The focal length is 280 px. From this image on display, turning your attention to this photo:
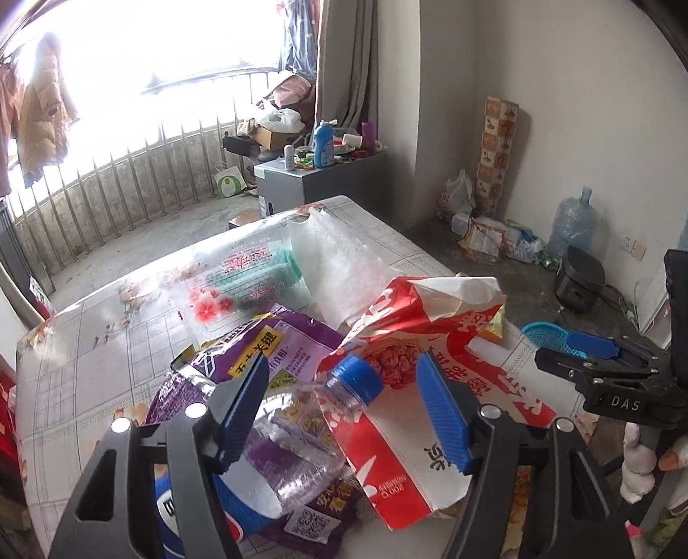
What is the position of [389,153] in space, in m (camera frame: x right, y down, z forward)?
(0.249, -0.682, 1.367)

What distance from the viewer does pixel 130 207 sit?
1581mm

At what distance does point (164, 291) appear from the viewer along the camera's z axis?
1.080 ft

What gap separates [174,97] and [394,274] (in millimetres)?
2178

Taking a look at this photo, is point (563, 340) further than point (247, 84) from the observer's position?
No

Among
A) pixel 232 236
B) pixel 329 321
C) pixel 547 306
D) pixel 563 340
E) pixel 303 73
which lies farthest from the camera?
pixel 303 73

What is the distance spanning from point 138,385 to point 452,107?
1659 mm

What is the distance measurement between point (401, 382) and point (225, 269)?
195 millimetres

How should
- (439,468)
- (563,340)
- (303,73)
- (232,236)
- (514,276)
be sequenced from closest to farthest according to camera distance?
(439,468) → (232,236) → (563,340) → (514,276) → (303,73)

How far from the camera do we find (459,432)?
6.6 centimetres

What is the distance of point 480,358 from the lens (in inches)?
9.43

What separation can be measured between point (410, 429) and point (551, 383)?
18.1cm

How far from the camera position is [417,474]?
0.412 feet

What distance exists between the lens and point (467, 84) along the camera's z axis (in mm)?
1189

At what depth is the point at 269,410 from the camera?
168mm

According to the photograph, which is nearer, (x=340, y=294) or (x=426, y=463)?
(x=426, y=463)

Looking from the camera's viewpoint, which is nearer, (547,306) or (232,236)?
(232,236)

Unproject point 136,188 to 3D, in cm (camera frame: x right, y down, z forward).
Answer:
(-155.2, -70.8, 155.0)

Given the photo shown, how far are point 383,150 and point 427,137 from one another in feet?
0.797

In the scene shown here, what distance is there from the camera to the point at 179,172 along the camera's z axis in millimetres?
1739

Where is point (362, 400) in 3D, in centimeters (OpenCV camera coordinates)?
(1.0, 6.6, 14.1)

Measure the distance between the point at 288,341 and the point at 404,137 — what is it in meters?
1.334

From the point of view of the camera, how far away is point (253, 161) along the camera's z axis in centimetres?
160.9
